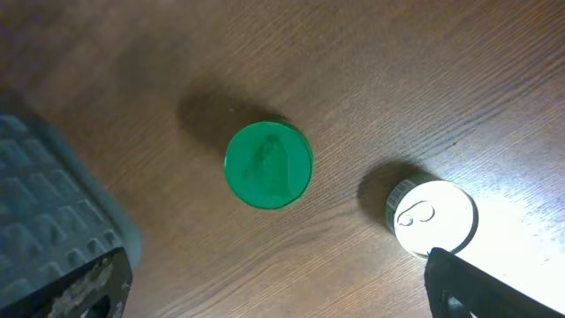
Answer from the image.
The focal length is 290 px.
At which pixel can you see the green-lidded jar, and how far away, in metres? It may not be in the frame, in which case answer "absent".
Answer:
<267, 165>, 0.209 meters
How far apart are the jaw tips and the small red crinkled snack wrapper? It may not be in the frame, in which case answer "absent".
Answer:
absent
